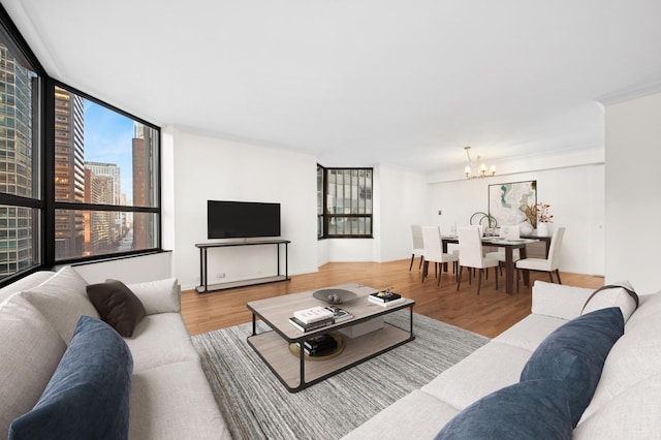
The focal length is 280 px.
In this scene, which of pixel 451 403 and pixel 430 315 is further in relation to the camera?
pixel 430 315

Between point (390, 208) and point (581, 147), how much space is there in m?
3.77

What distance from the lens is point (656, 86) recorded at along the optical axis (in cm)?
279

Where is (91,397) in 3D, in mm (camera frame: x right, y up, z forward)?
(-609, -451, 704)

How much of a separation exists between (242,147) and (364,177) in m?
3.37

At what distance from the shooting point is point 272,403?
161 centimetres

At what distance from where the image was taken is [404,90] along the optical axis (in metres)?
2.91

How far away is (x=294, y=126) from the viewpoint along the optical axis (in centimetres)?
400

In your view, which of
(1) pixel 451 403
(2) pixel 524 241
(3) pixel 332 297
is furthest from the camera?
(2) pixel 524 241

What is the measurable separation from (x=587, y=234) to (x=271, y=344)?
6126 mm

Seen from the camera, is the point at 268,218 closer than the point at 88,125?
No

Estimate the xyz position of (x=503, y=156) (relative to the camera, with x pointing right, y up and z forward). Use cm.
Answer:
(362, 133, 579)

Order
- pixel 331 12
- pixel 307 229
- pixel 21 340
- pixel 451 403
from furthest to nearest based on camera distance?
pixel 307 229
pixel 331 12
pixel 451 403
pixel 21 340

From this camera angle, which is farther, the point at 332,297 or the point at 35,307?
the point at 332,297

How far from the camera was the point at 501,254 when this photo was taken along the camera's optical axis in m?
4.65

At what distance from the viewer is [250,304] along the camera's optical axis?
7.48 feet

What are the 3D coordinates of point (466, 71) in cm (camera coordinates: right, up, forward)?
(125, 136, 254)

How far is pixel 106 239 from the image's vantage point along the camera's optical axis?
3398 millimetres

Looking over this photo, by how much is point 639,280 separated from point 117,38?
5428mm

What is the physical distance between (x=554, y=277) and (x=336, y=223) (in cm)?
452

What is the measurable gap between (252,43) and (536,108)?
336 cm

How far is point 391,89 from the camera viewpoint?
289 cm

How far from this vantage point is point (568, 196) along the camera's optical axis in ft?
17.7
